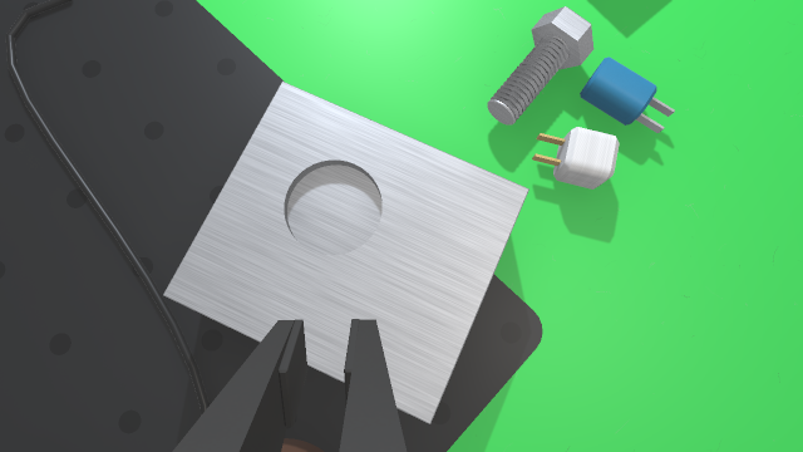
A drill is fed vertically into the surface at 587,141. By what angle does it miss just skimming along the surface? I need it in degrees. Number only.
89
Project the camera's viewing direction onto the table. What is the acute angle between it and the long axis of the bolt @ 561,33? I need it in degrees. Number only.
36
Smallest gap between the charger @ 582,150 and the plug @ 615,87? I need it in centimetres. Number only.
2.0
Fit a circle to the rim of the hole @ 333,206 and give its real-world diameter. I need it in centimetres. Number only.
4.6
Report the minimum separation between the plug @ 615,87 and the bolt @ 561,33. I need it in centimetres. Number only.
0.8
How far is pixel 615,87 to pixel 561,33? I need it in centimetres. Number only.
4.3
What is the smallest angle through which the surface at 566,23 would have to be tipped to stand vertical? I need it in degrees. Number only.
89
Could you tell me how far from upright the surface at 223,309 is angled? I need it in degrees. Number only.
90
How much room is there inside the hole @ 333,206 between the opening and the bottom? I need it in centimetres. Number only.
0.8
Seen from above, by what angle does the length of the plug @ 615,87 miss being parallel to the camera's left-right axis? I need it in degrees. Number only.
35
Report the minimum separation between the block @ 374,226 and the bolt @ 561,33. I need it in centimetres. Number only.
4.6
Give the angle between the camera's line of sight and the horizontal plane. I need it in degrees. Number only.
78
